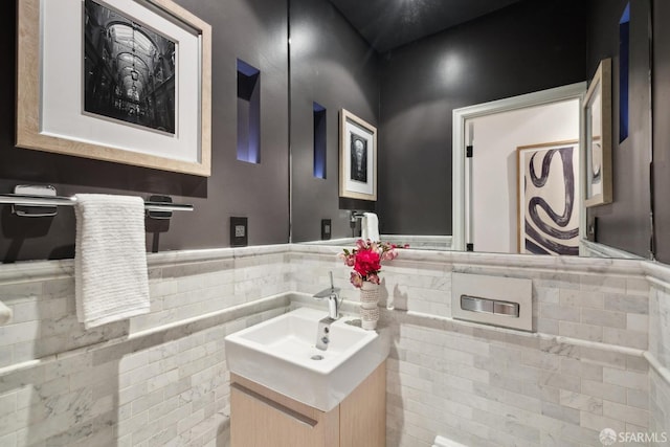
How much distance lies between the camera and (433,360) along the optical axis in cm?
114

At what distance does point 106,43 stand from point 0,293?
813mm

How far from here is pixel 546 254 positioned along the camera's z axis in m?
0.95

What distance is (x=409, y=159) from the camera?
1263 mm

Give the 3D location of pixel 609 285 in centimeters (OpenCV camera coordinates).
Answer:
(83, 19, 86)

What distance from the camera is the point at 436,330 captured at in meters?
1.14

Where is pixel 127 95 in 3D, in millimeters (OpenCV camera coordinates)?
(-728, -448, 1000)

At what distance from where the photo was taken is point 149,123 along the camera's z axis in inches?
41.6

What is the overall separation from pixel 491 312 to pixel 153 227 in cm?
127

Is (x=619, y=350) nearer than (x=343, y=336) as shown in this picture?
Yes

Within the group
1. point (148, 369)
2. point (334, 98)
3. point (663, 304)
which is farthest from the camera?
point (334, 98)

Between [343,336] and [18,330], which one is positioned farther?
[343,336]

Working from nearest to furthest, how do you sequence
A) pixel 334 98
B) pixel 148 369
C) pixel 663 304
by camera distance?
pixel 663 304, pixel 148 369, pixel 334 98

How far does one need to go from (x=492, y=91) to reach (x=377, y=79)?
19.8 inches

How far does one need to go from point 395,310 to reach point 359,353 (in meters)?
0.28

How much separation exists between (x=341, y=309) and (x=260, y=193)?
72 cm

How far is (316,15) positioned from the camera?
163 cm

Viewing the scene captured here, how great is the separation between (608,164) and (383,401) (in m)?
1.20

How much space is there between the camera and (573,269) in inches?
35.6

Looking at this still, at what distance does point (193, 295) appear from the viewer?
1.17 m

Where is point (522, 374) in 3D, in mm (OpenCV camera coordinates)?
(643, 516, 975)

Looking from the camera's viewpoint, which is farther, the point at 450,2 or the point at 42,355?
the point at 450,2

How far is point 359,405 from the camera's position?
1062 millimetres
